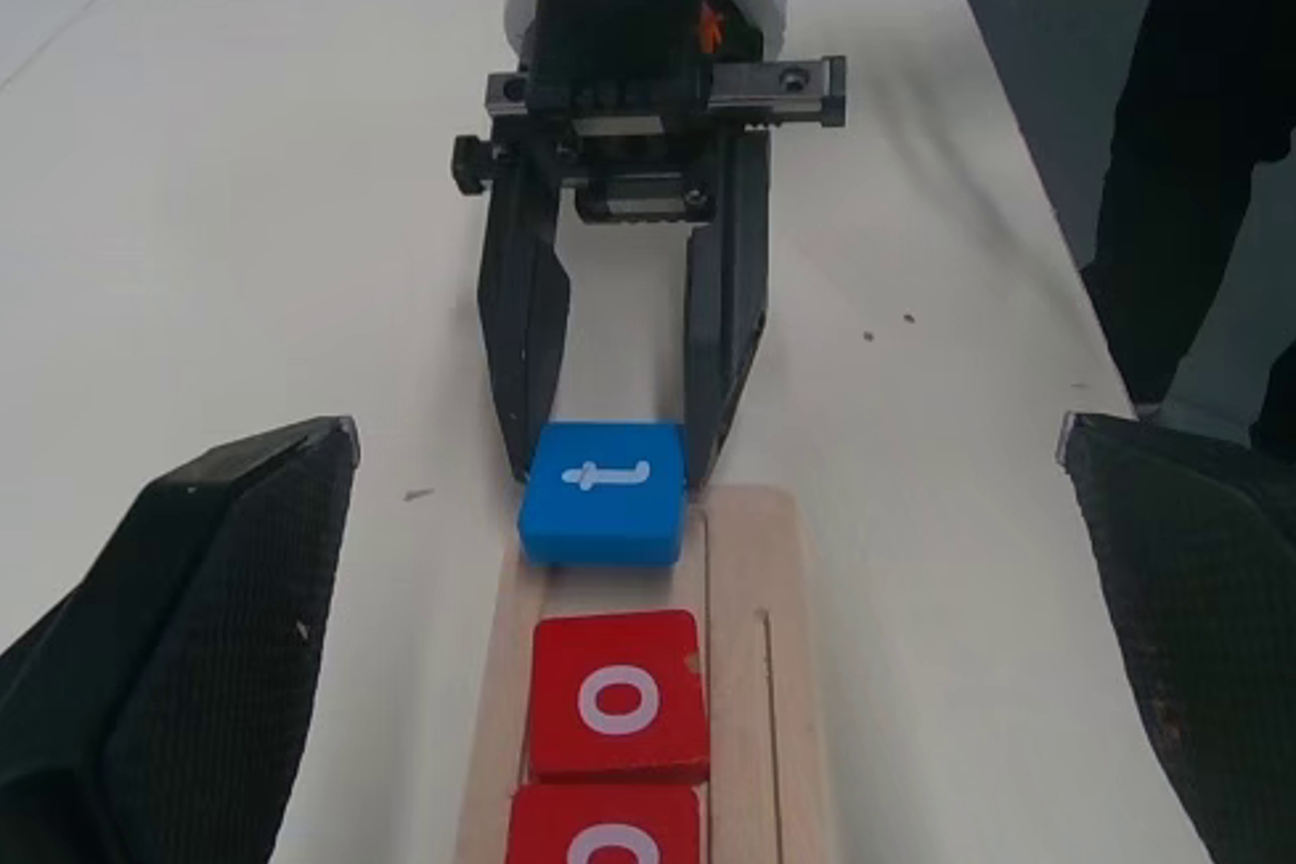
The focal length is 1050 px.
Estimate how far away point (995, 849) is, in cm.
17.4
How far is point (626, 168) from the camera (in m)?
0.23
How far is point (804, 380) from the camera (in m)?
0.26
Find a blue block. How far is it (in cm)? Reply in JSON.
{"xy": [605, 488], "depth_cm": 21.0}
